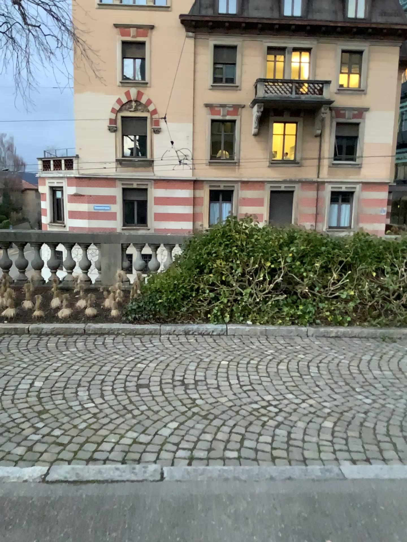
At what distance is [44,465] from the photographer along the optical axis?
2709mm

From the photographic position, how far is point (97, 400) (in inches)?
148

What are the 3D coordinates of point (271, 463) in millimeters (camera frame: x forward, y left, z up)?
(2820, -432, -1251)

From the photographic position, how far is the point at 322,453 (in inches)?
119

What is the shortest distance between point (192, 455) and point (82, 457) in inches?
27.9

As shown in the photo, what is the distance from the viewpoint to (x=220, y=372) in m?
4.43

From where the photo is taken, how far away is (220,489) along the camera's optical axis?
248 cm

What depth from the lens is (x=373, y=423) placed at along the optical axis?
3484 millimetres

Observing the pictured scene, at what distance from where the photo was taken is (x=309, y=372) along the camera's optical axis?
14.6 feet

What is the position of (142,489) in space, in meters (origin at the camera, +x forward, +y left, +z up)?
(2.45, 0.33, -1.22)

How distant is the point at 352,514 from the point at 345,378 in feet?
6.92

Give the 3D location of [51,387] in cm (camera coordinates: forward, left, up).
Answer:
(395, 134, -108)

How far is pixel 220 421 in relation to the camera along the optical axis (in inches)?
136

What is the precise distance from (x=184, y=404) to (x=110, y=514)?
1.54 meters

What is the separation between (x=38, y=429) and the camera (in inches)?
127
